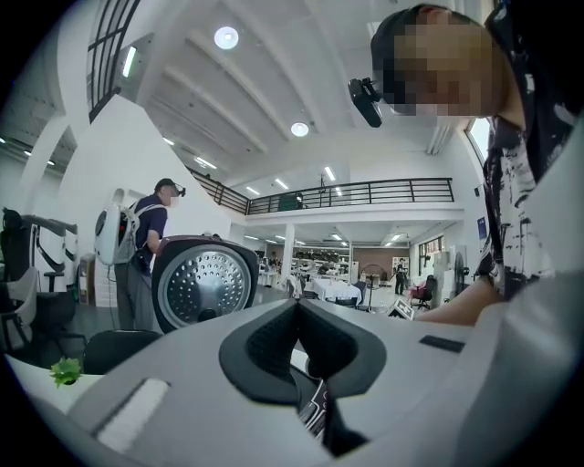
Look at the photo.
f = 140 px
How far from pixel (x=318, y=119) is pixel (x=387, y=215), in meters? about 4.307 m
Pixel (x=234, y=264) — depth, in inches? about 13.4 in
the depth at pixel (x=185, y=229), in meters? about 2.647 m
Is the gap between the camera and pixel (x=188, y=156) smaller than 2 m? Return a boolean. false
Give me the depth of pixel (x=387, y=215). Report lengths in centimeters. about 340.7 cm
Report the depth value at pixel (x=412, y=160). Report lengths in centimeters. about 345.4 cm
